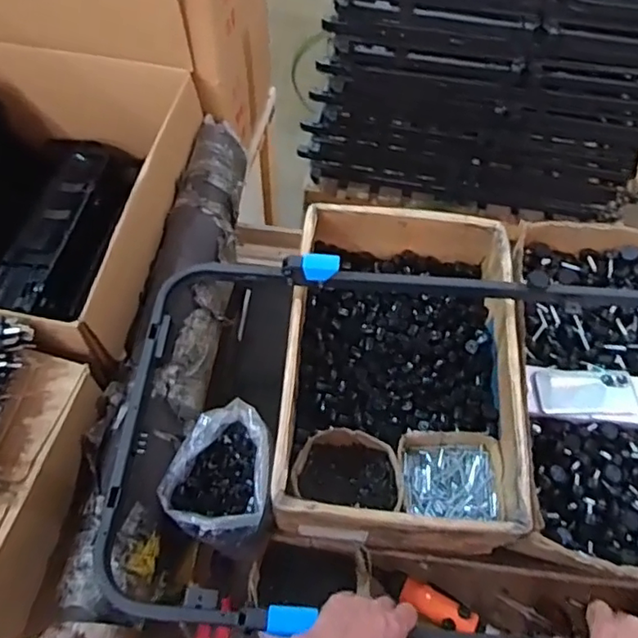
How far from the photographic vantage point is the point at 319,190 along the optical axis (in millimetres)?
1989

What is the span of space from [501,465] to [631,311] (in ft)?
1.273

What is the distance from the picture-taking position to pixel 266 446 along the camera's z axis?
0.824 metres

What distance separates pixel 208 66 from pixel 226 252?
340 mm

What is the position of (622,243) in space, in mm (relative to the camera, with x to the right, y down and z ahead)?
(562, -140, 1083)

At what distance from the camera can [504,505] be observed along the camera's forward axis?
858mm

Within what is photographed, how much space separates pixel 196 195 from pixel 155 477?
484 mm

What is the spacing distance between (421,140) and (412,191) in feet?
0.753

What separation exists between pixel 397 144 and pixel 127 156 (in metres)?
1.213

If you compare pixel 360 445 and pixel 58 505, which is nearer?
pixel 58 505

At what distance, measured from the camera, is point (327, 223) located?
1.040 m

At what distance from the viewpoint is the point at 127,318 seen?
89.8cm

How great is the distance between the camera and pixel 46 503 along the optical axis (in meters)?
0.749

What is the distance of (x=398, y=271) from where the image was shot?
3.573 feet

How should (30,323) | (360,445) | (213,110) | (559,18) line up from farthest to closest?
(559,18) > (213,110) > (360,445) > (30,323)

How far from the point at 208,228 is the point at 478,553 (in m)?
0.690

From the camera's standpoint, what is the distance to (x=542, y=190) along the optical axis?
6.705 ft

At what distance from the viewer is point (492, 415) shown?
0.936 metres

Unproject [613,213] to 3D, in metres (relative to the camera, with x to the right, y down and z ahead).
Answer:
(0.927, -0.331, 1.845)

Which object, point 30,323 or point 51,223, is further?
point 51,223

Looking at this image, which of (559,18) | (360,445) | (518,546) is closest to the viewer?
(518,546)

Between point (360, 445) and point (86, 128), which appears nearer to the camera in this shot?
point (360, 445)

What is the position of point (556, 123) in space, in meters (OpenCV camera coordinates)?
(0.815, -0.672, 2.007)
